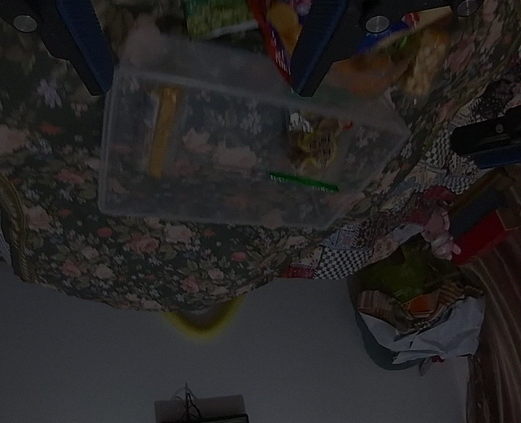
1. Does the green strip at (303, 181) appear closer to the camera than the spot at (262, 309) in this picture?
yes
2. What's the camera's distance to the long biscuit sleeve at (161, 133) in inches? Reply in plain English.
About 10.6 inches.
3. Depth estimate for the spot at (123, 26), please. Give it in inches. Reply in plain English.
I'd say 8.5 inches.
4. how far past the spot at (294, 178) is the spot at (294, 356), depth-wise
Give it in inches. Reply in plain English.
Depth difference is 49.8 inches.
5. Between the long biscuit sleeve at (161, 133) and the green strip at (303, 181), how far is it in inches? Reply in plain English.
My estimate is 6.1 inches.
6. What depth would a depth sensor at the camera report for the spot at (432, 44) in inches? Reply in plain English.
Roughly 9.4 inches from the viewpoint.
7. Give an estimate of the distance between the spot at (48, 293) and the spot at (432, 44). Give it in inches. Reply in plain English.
Around 67.3 inches.
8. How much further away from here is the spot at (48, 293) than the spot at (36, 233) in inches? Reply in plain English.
Looks like 33.4 inches.
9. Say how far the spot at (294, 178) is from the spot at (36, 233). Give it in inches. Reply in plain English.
18.4 inches
